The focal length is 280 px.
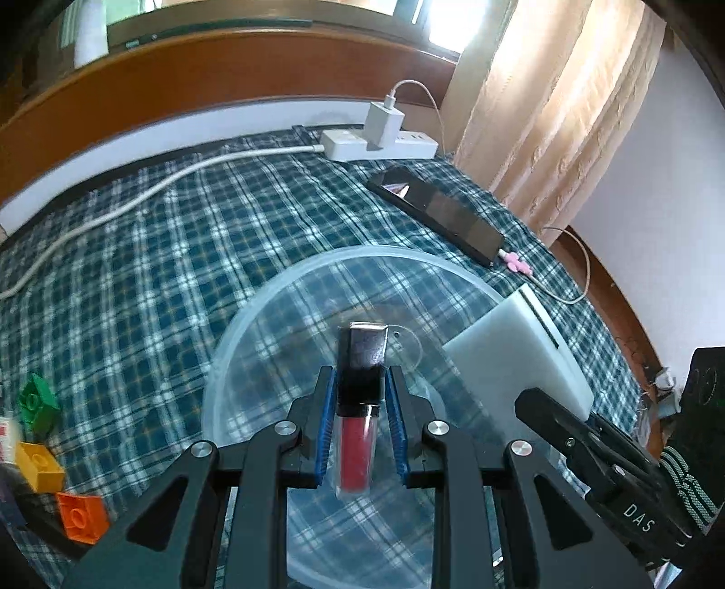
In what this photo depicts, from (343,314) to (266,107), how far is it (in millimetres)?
330

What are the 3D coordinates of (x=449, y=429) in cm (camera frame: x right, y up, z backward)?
(2.9, -4.0, -7.7)

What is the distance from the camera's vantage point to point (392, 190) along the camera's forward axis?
0.285 meters

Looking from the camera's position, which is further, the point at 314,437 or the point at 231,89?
the point at 231,89

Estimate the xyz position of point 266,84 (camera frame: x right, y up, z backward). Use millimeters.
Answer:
(-124, 297, -277)

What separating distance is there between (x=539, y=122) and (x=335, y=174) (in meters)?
0.537

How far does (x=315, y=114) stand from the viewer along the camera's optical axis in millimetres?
358

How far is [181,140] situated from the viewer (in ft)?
0.899

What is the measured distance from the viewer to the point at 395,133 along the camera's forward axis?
0.302 metres

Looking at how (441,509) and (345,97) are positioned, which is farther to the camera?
(345,97)

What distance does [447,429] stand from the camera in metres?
0.077

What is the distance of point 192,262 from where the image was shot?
191mm

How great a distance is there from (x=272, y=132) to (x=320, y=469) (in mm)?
413

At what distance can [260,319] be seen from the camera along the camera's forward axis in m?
0.148

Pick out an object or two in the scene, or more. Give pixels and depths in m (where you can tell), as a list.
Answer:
- orange brick (82, 517)
- yellow brick (39, 467)
- clear bowl (254, 313)
- checked cloth (159, 254): 0.187 m
- green brick (36, 401)
- white power strip (381, 145): 0.310 m

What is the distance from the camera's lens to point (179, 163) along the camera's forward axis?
26.1cm

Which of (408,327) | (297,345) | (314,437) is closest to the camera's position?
(314,437)

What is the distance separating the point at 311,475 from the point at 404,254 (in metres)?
0.162
